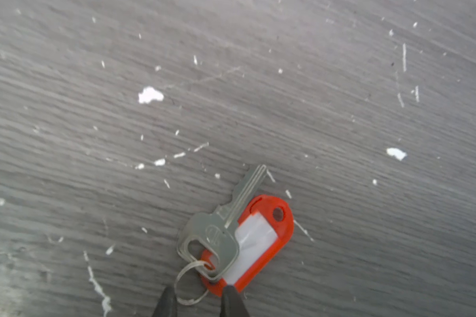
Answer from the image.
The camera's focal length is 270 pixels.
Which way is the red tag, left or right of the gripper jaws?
right
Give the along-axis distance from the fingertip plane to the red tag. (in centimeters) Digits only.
2.9
